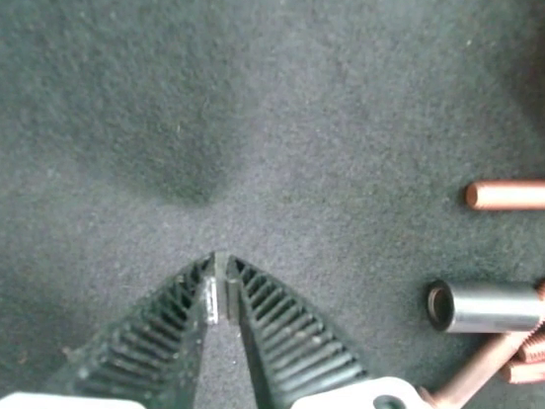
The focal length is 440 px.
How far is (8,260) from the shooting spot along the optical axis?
5.86 inches

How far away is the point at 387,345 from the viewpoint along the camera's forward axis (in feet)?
0.568

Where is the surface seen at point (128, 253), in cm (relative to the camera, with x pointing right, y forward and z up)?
(-4.9, 15.3, -1.7)

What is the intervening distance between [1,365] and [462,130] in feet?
0.595

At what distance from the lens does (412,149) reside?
0.505 feet

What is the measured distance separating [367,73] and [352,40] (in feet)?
0.038

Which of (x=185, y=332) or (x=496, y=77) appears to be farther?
(x=496, y=77)

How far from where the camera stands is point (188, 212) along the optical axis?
0.152m

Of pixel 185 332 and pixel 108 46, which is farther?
pixel 108 46

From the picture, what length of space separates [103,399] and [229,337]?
0.090m

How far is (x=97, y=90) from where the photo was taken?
5.43 inches

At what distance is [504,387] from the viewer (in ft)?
0.607

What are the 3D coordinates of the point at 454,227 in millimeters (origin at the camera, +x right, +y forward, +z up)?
(67, 163, -9)

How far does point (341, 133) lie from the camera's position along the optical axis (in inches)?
5.90

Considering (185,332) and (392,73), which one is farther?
(392,73)

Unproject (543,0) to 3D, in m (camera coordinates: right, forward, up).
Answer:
(0.088, 0.145, 0.066)

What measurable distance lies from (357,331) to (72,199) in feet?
0.370

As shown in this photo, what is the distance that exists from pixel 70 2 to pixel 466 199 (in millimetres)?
143

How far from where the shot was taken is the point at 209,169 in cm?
14.9

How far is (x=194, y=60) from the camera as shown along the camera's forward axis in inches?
5.46

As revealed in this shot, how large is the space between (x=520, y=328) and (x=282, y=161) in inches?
4.13
